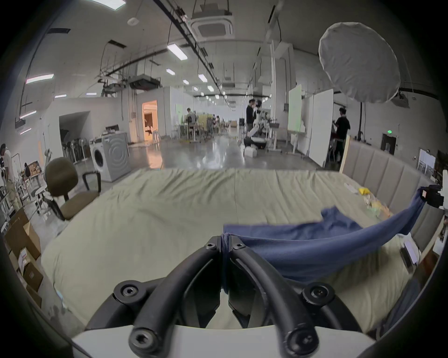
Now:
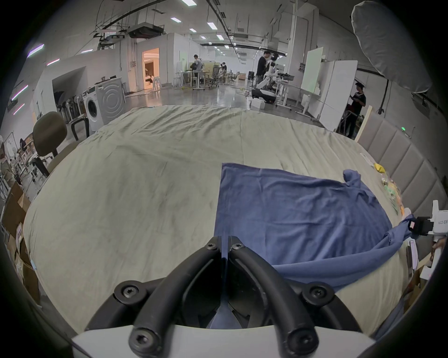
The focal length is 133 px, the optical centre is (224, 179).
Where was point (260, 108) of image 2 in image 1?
[253, 156]
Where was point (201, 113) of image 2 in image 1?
[202, 178]
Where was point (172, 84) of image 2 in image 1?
[170, 137]
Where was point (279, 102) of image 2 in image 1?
[269, 146]
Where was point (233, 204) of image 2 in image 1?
hidden
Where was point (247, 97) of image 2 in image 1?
[240, 145]
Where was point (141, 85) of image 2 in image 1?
[142, 137]
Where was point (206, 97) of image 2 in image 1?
[203, 150]
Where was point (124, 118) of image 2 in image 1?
[135, 179]
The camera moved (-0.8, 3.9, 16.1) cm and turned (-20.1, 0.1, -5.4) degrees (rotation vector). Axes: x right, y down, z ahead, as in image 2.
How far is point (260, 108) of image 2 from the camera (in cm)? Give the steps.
Same point in image 1: (253, 156)
Lens distortion: too large to triangulate
Estimated depth ~ 263.5 cm
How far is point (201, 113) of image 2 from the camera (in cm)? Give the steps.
Same point in image 1: (202, 178)
Lens distortion: too large to triangulate
Estimated depth ~ 66.4 cm
